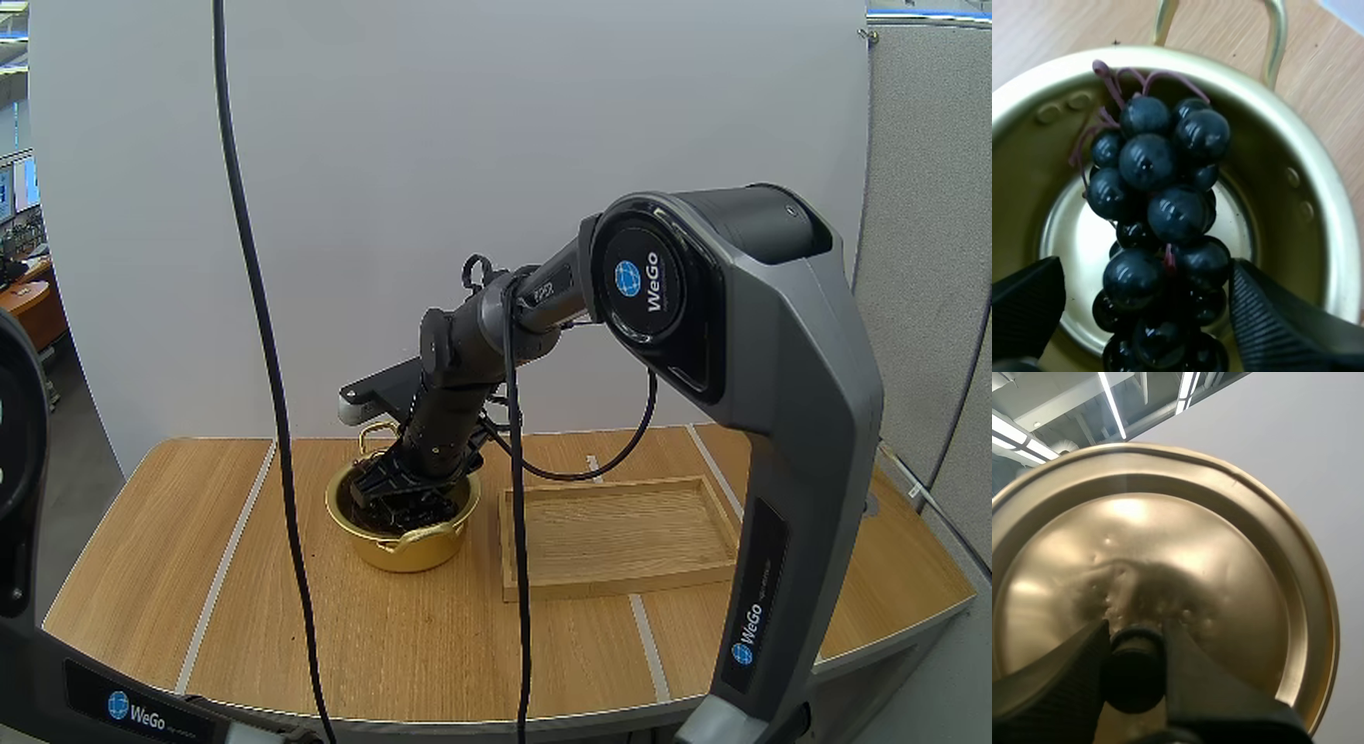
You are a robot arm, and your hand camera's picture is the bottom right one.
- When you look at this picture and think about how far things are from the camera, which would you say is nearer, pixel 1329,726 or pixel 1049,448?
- Pixel 1329,726
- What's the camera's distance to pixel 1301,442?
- 0.36 m
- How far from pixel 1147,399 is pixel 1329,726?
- 3.40 m
